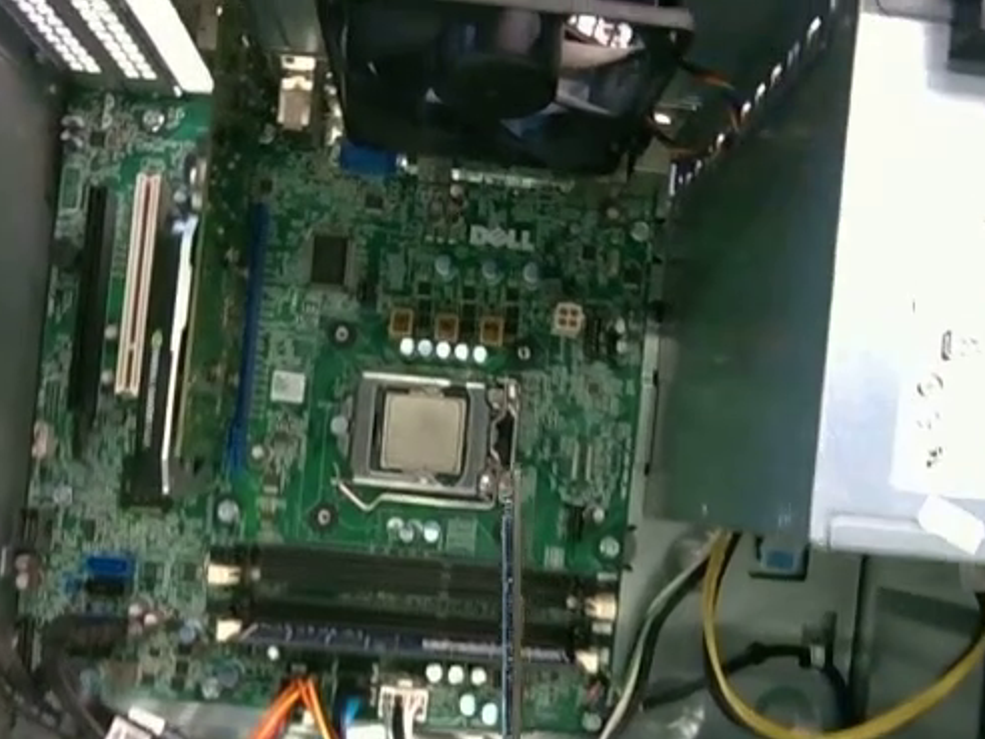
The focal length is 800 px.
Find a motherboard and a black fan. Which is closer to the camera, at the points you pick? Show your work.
Motherboard: pixel (313, 337), depth ≈ 32.4 cm
Black fan: pixel (473, 83), depth ≈ 22.6 cm
Compare the depths: 22.6 < 32.4
Closer to the camera: black fan
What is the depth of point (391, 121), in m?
0.258
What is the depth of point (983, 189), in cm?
19.1
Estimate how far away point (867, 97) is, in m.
0.190
